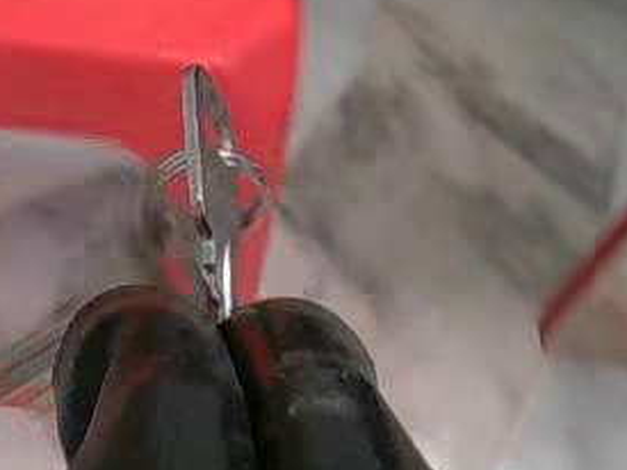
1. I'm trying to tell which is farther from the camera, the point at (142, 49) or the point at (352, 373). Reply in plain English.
My answer is the point at (142, 49).
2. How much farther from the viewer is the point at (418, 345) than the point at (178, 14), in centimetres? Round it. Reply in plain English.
The point at (418, 345) is farther by 46 cm.
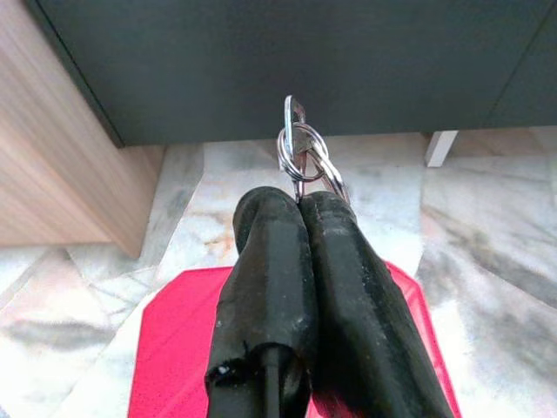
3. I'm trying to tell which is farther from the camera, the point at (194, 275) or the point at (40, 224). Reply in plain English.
My answer is the point at (40, 224).
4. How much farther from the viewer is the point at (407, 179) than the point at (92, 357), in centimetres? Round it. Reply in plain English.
The point at (407, 179) is farther by 19 cm.
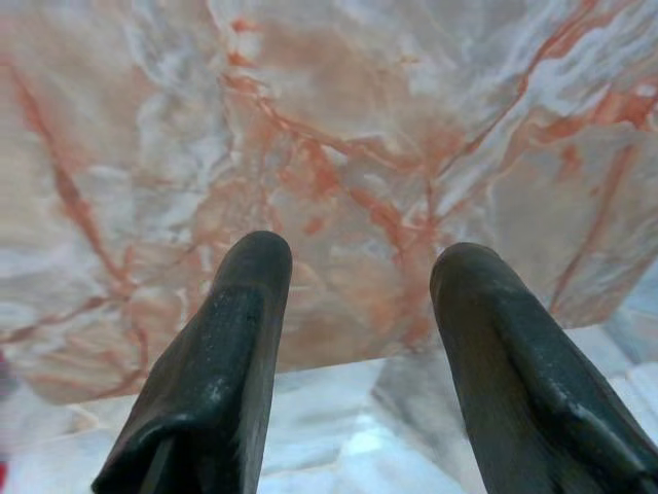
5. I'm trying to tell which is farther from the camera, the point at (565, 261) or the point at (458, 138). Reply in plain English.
My answer is the point at (565, 261).
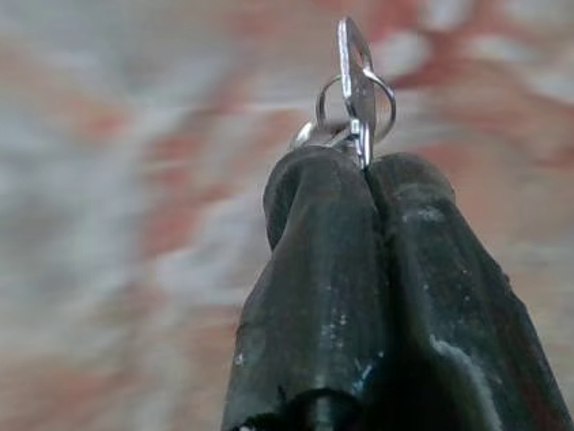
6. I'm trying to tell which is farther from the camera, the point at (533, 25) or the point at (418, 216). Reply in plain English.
My answer is the point at (533, 25).
